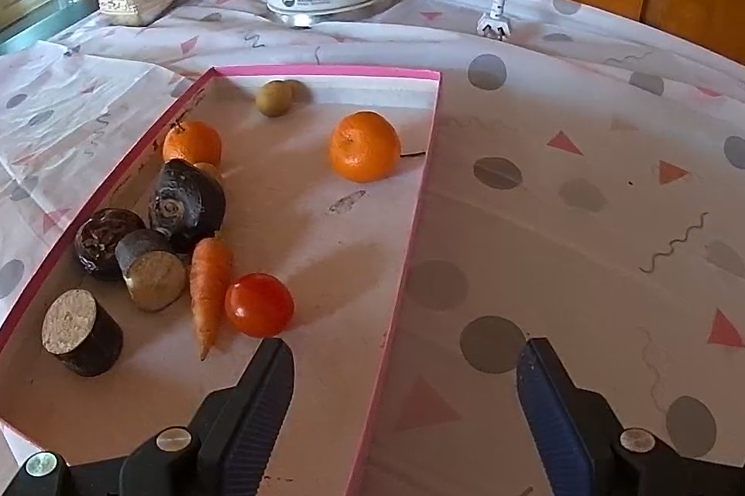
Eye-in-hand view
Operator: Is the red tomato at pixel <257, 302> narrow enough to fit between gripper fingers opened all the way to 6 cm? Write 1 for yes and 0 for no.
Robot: 1
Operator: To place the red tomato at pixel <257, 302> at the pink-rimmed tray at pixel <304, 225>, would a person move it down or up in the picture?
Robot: up
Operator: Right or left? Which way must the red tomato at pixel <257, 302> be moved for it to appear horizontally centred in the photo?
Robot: right
